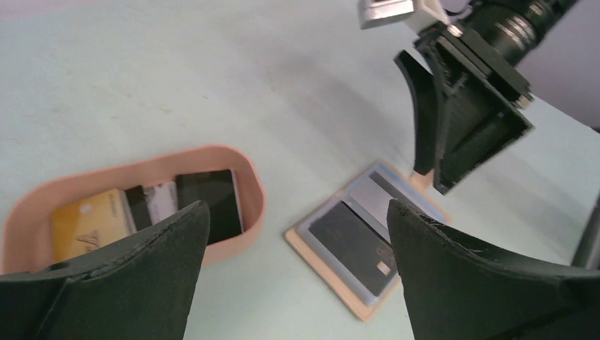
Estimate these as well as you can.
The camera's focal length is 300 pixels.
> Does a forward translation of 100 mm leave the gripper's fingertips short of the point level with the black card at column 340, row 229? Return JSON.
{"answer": false}
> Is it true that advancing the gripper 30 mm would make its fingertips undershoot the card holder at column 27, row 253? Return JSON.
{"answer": false}
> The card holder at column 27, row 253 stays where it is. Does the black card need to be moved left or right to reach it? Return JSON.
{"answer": "left"}
